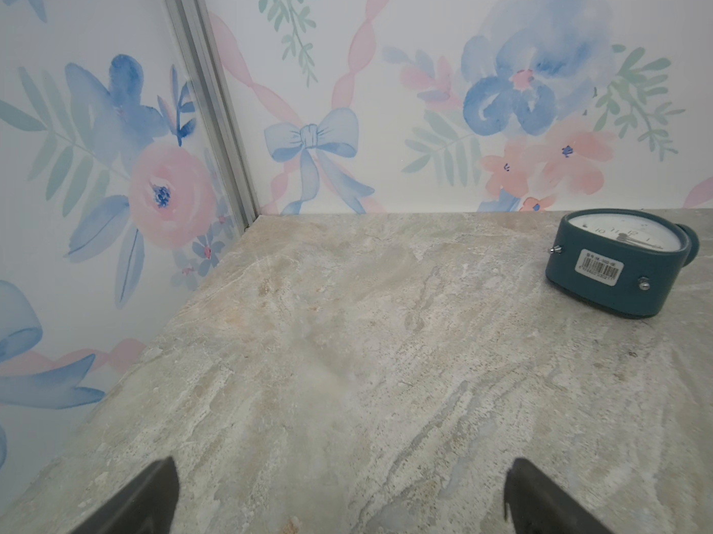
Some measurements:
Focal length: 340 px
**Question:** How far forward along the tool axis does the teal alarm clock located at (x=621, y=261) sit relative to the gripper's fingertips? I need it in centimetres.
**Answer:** Approximately 17.5 cm

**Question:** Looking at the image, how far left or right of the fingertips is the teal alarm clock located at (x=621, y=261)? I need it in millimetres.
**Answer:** Right: 217 mm

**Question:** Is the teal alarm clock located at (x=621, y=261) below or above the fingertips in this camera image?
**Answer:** Above

